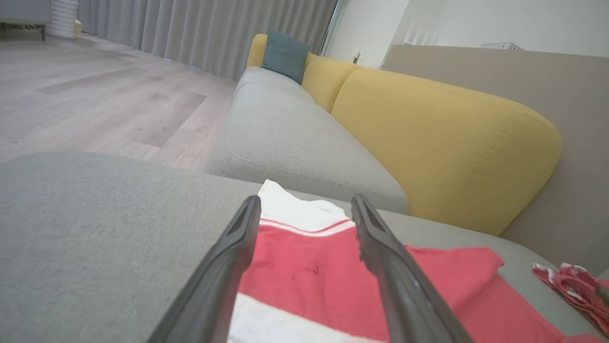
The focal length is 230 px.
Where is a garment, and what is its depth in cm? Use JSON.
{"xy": [307, 298], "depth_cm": 19.6}
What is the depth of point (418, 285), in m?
0.06
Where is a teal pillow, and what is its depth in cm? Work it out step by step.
Location: (286, 51)
Opposite edges: (265, 52), (304, 61)
Span in the image = sqrt((304 - 265)^2 + (61 - 52)^2) = 40 px
True span ≈ 42.7 cm
Depth = focal length * true span / span in the image = 230 * 42.7 / 40 = 245.5 cm
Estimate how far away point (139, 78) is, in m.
1.85
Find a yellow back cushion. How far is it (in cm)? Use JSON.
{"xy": [466, 146], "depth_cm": 60.6}
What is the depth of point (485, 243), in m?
0.47
